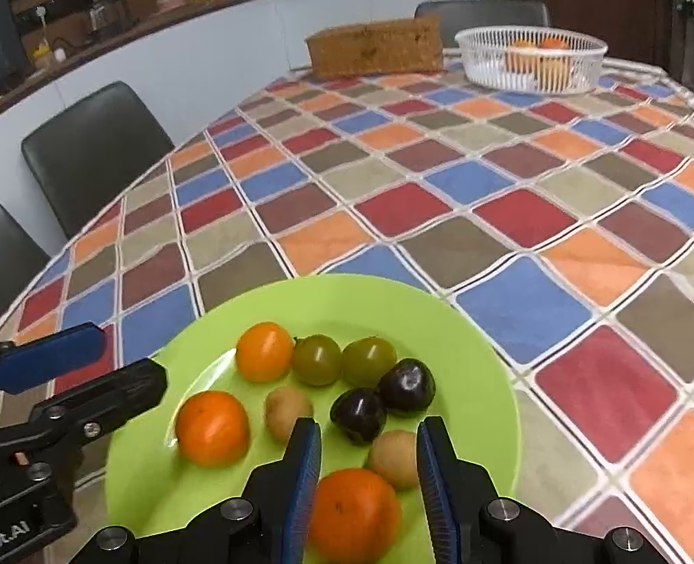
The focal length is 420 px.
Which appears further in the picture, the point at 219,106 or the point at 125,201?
the point at 219,106

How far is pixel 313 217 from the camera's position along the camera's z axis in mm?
377

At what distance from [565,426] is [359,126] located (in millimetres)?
461

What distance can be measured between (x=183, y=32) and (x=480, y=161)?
1.26m

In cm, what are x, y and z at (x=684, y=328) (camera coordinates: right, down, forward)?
(21.5, 2.5, 20.7)

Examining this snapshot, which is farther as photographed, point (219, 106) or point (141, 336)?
point (219, 106)

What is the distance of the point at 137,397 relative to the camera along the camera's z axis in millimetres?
131

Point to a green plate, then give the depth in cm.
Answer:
(472,350), 21.0 cm

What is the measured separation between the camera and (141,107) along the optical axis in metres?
0.98

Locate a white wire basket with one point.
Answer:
[530,58]

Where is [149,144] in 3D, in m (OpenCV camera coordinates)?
(-0.525, -0.372, 1.001)

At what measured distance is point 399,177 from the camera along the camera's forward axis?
1.331 feet

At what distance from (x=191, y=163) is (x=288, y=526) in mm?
594

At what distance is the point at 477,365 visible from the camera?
0.666ft

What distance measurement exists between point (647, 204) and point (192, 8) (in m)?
1.58

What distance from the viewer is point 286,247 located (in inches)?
13.66

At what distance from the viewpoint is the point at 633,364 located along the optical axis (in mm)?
199

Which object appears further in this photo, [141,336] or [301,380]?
[141,336]

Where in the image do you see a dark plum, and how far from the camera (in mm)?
(358,416), 185 mm

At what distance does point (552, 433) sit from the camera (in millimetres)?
184
